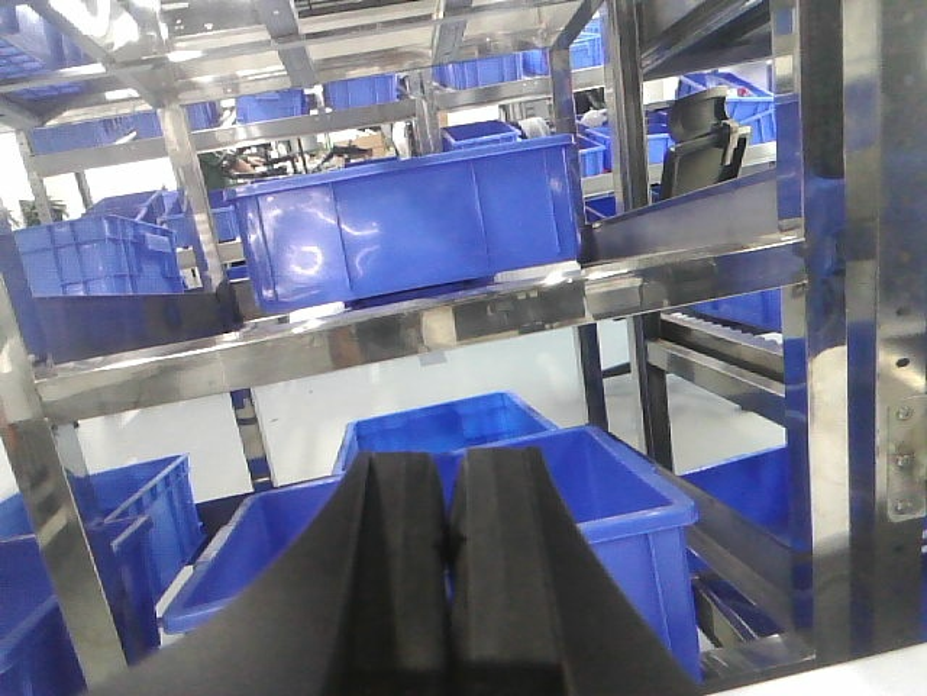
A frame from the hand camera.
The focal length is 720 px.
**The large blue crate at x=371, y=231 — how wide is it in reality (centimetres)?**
16.5 centimetres

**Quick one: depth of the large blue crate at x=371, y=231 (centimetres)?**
Approximately 93.4 centimetres.

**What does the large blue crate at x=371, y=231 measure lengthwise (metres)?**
0.434 metres.

